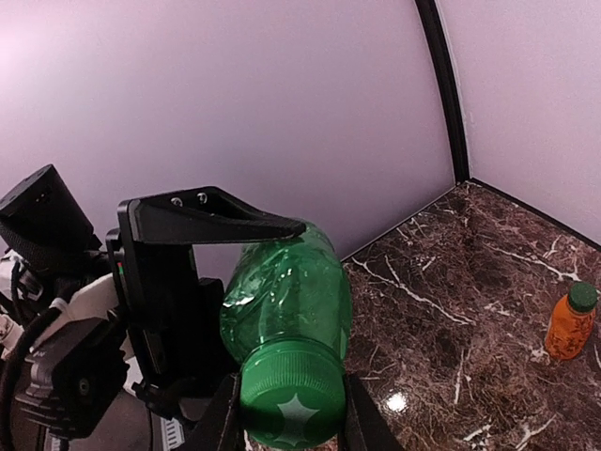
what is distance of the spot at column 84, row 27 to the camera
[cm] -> 35.4 centimetres
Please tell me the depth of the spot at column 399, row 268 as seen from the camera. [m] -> 0.582 metres
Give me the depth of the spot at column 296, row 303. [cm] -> 11.6 centimetres
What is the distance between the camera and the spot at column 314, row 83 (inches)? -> 20.7 inches
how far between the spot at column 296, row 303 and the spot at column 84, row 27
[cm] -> 51.6 centimetres
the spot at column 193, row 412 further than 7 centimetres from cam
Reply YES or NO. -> YES
